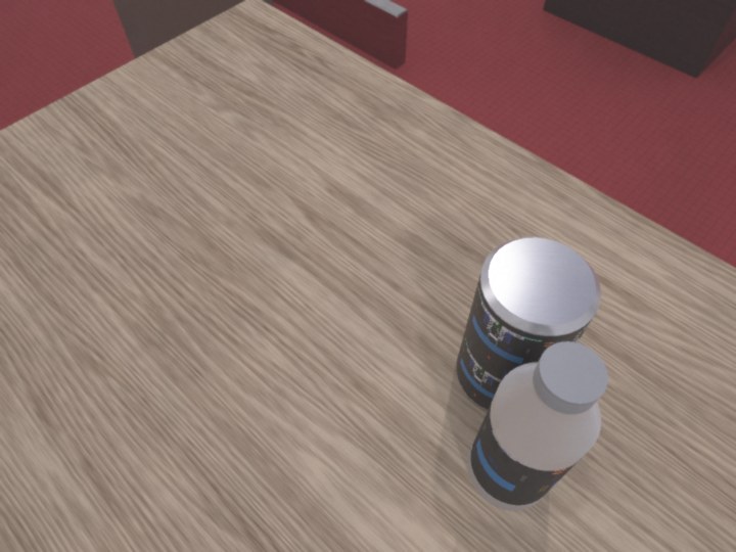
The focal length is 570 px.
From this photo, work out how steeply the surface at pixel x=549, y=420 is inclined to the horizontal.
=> 65°.
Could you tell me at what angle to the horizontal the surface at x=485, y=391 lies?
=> 90°.
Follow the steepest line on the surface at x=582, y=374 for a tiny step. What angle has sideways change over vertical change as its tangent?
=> 90°.
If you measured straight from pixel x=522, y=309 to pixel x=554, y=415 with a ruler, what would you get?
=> 6 cm.
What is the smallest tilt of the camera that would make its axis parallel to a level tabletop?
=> 56°.
